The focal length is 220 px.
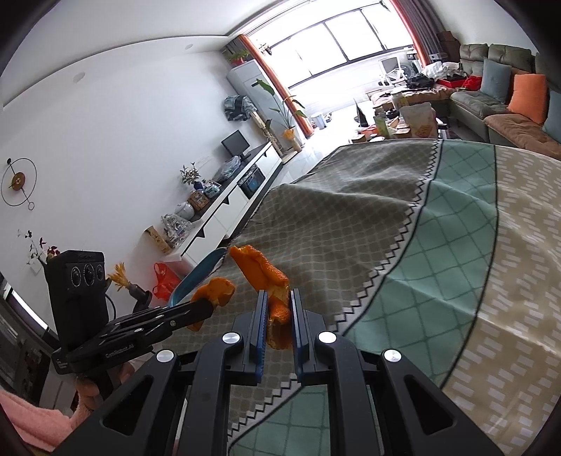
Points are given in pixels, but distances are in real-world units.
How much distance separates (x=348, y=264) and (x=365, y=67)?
14.851 ft

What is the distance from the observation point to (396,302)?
130mm

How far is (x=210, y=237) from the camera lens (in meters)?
1.72

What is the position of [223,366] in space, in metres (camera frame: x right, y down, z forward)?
(-0.019, 0.043, 0.065)

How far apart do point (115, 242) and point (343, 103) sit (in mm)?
4347

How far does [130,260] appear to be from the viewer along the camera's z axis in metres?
1.41

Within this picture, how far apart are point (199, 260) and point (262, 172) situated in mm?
1265

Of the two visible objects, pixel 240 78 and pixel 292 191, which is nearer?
pixel 292 191

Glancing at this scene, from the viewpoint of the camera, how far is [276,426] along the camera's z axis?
109 mm

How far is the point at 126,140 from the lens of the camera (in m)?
1.43

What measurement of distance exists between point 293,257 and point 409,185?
0.15 metres

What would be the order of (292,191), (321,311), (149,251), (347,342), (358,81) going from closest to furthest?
1. (347,342)
2. (321,311)
3. (292,191)
4. (149,251)
5. (358,81)

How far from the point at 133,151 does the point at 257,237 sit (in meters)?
1.92

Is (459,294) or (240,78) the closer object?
(459,294)

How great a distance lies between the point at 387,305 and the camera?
13.3 cm

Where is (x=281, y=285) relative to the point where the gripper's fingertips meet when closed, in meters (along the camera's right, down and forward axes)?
(0.001, -0.010, -0.003)

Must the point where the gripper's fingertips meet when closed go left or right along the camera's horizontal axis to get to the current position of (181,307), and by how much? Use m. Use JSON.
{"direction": "left", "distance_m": 0.084}

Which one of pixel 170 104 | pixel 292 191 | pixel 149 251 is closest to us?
pixel 292 191

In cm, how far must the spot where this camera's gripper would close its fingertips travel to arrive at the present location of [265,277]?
1.8

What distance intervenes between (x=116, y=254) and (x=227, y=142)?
69.32 inches

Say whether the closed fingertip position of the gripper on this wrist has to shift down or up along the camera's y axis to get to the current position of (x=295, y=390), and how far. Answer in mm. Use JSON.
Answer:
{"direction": "down", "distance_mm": 68}

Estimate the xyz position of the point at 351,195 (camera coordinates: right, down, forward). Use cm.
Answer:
(8.1, -5.0, 22.4)

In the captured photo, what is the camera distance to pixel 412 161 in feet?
0.73

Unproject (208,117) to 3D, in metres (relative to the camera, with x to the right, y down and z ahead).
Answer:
(-0.840, -1.525, 2.238)

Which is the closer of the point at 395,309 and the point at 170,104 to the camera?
the point at 395,309

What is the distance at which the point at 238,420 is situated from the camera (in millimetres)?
120

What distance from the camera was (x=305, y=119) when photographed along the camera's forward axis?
10.028ft
